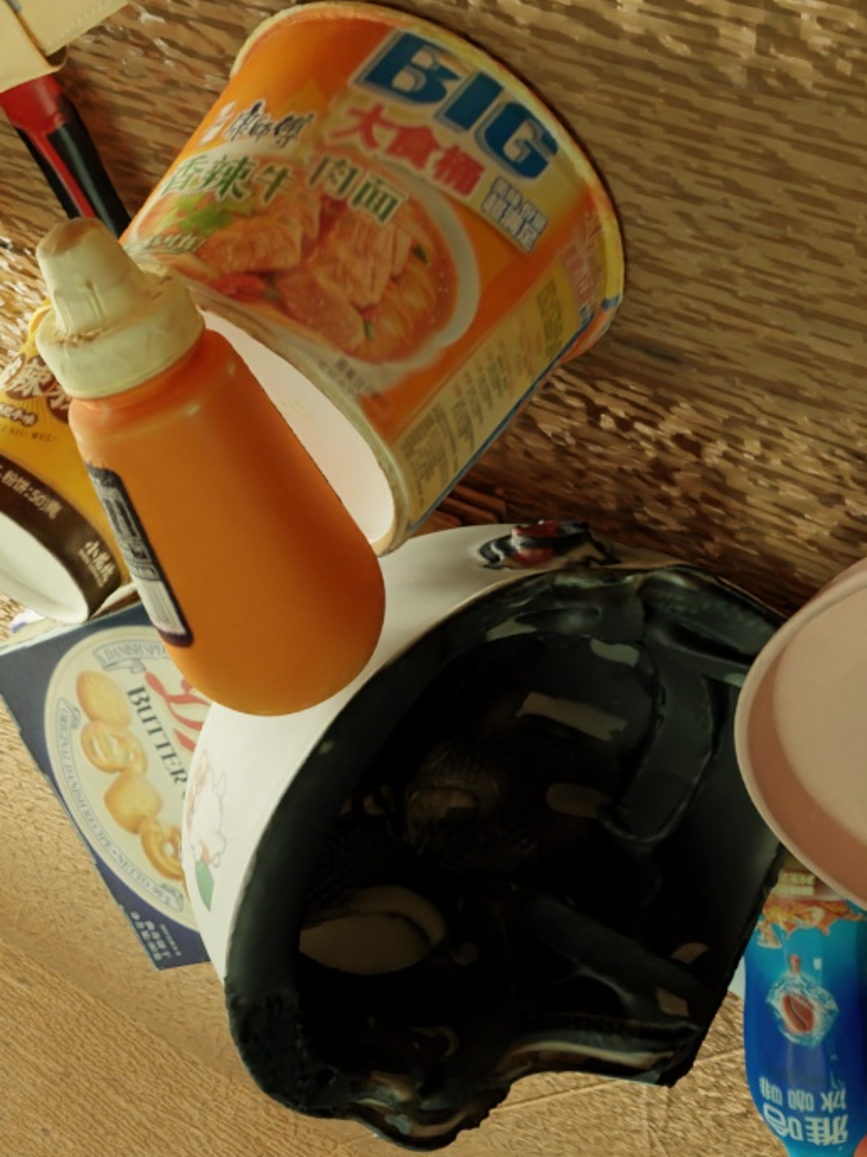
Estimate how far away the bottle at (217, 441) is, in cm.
41.9
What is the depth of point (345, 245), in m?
0.429
